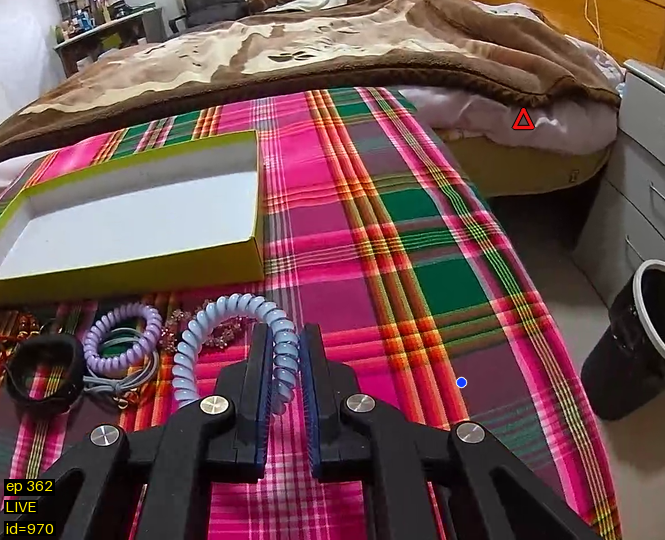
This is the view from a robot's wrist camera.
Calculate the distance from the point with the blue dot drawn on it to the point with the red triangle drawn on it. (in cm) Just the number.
60.7
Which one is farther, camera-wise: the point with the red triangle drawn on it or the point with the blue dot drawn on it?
point with the red triangle drawn on it
